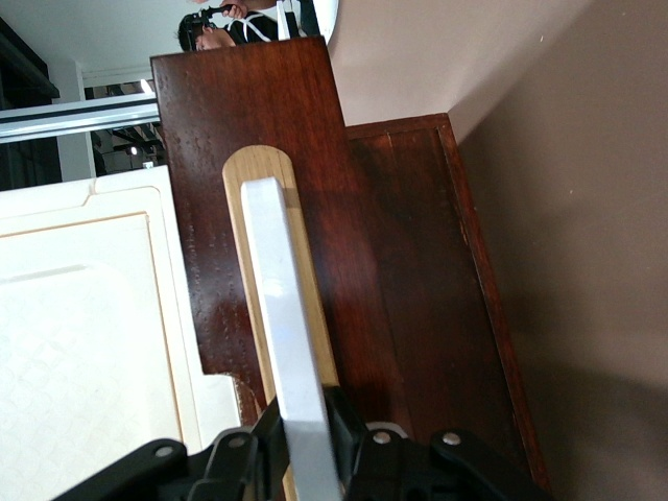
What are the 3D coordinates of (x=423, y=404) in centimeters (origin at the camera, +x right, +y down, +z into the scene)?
(6.2, 10.7, 29.2)

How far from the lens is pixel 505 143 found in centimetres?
25.9

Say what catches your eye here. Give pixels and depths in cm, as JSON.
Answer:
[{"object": "white handle bar", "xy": [282, 313], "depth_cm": 13.8}]

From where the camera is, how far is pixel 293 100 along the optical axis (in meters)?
0.17

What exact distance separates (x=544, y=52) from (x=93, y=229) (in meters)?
0.31

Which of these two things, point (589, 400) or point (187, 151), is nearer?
point (187, 151)

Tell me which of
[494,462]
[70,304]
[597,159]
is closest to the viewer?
[494,462]

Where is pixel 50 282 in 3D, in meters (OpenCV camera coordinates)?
(-0.202, 0.018, 0.283)

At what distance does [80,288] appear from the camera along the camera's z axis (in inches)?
11.23

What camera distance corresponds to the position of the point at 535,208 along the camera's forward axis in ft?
0.80

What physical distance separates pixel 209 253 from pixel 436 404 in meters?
0.21

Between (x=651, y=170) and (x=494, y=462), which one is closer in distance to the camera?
(x=494, y=462)

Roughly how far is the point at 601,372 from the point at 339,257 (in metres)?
0.16

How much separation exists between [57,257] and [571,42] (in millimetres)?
340

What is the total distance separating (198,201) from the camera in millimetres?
166

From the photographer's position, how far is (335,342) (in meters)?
0.17

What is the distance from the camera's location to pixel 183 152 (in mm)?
168

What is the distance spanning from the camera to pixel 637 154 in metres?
0.17
